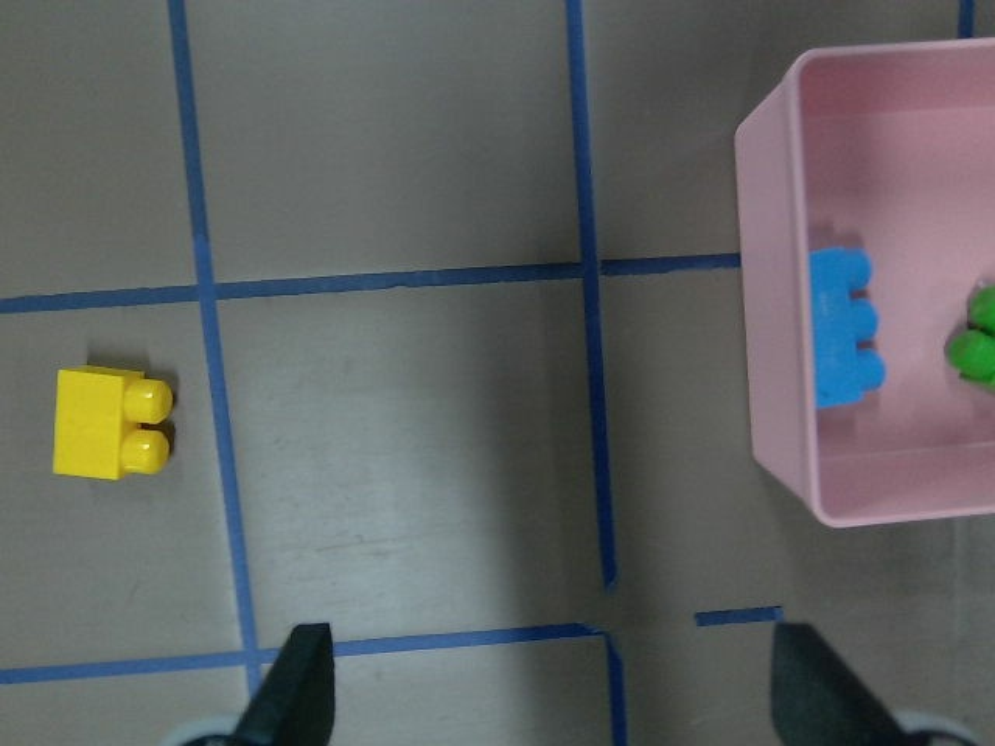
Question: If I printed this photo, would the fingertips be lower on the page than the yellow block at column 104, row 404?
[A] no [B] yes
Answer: B

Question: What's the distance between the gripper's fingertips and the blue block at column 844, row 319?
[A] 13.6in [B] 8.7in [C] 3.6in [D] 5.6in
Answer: A

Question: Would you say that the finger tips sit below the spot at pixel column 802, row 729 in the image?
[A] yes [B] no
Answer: B

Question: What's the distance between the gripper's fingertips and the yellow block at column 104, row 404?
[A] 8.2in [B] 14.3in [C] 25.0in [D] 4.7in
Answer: B

